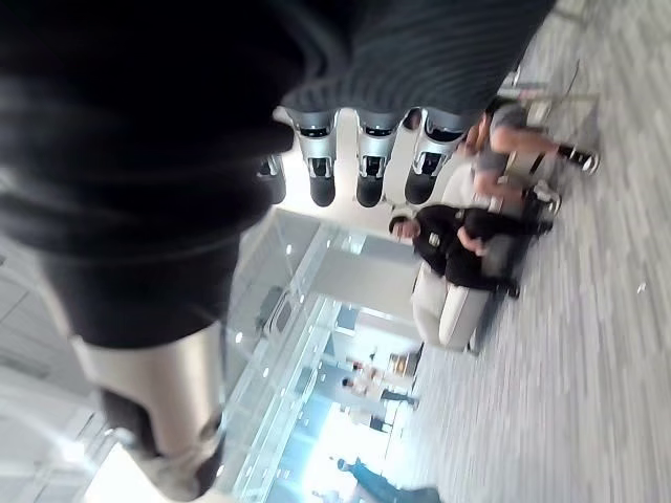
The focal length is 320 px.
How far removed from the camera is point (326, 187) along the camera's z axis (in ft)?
0.571

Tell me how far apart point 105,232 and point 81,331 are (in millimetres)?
24

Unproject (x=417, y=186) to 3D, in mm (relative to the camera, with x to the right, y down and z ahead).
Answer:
(51, -45, 180)

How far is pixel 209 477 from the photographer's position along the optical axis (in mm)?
94

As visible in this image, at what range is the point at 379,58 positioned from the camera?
0.220 ft

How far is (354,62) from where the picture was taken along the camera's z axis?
67mm

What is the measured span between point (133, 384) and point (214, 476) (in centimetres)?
5.1

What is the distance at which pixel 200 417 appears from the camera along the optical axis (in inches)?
3.19

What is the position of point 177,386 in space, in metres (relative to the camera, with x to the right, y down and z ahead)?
(-0.034, 0.028, 0.073)

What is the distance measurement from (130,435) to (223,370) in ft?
0.084

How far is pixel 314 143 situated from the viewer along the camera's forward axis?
0.449 ft

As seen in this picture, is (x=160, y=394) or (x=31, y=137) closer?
(x=31, y=137)

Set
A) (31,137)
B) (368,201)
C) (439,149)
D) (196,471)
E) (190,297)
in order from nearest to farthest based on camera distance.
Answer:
(31,137) < (190,297) < (196,471) < (439,149) < (368,201)

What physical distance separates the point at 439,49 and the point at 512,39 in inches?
0.57

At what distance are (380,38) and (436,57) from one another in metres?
0.014

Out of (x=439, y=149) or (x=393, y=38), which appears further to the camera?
(x=439, y=149)

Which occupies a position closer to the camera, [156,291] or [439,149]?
[156,291]

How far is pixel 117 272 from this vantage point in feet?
0.183

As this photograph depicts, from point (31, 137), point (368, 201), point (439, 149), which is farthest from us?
point (368, 201)

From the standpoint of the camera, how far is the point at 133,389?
0.229ft

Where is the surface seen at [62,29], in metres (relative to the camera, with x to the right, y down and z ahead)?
(-0.033, -0.029, 0.038)

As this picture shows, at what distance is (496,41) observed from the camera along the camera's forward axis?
6.4 cm

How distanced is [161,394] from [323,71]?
7.8cm
